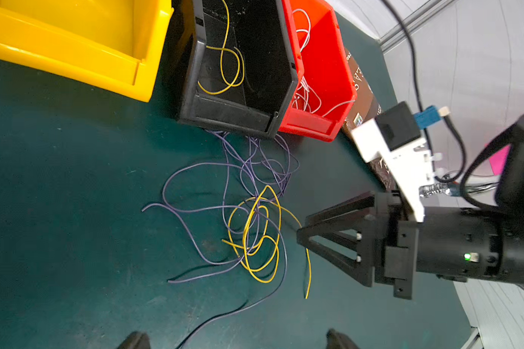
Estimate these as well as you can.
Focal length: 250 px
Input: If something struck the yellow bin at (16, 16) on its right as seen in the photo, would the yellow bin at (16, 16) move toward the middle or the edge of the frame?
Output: The edge.
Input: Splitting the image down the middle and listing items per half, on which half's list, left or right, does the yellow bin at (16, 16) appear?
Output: Left.
